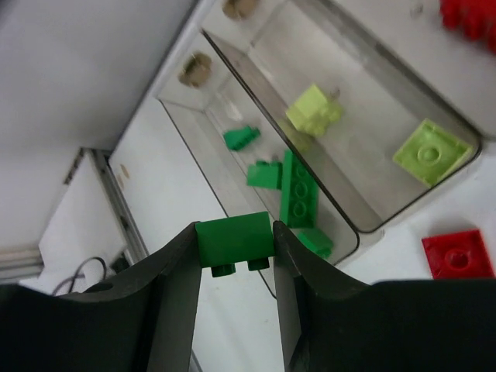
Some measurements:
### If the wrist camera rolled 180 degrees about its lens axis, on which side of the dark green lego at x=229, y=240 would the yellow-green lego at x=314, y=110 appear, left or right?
left

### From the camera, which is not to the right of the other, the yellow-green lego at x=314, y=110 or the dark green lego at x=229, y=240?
the dark green lego

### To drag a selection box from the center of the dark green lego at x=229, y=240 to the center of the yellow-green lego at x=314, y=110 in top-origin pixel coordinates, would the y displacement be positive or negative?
negative

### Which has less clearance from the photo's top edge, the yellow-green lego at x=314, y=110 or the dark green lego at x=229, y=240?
the yellow-green lego

